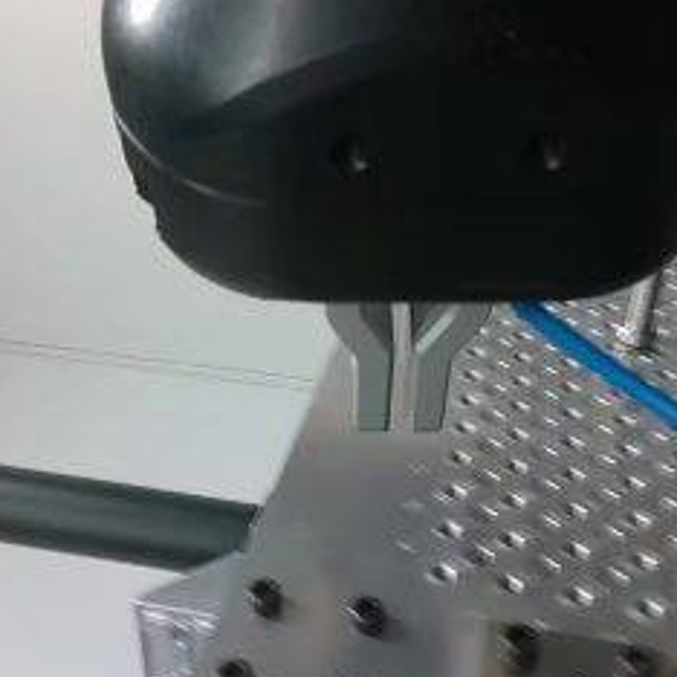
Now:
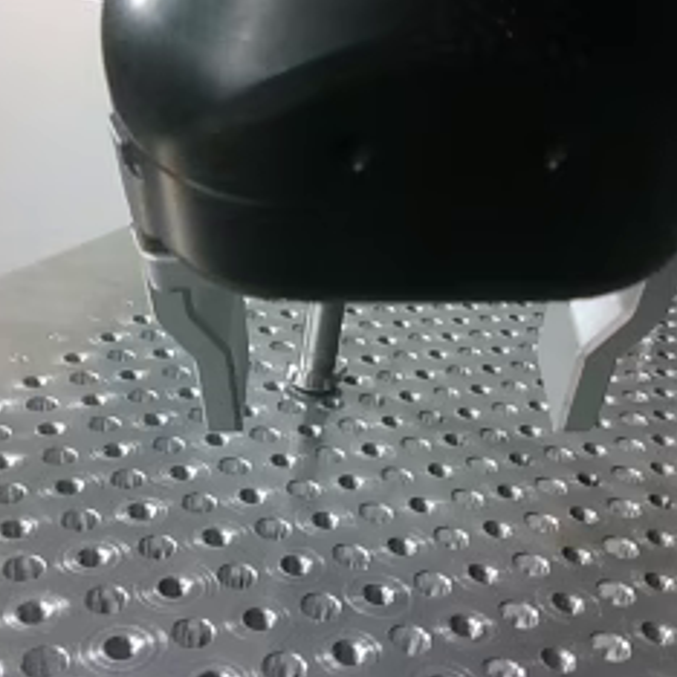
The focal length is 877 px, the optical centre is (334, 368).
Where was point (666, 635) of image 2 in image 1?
out of view
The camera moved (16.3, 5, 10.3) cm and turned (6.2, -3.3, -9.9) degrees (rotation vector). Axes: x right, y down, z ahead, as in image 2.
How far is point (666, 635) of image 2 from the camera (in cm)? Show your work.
Match in image 1: out of view, so can't triangulate
Depth by eye ~ 20.0 cm
